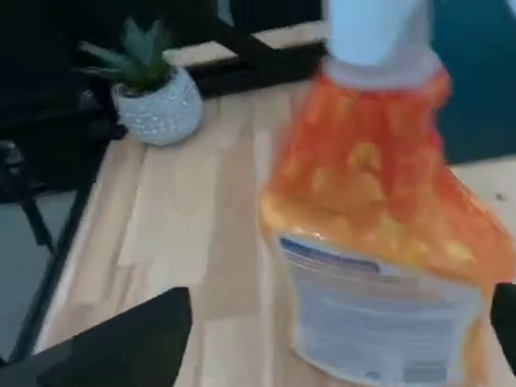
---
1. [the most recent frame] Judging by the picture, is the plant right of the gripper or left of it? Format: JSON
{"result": "left"}
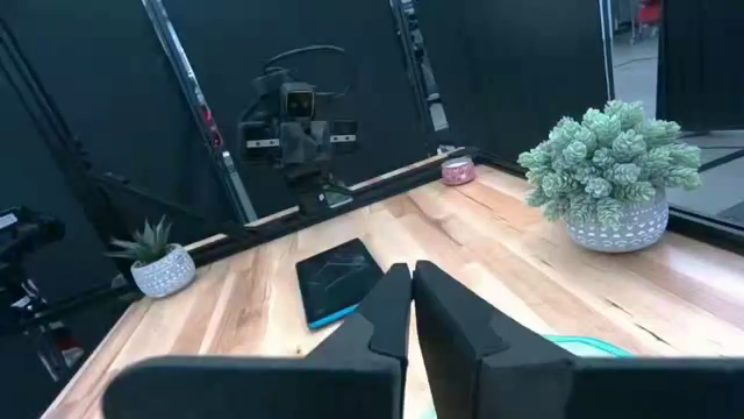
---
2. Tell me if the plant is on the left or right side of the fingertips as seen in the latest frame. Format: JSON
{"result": "right"}
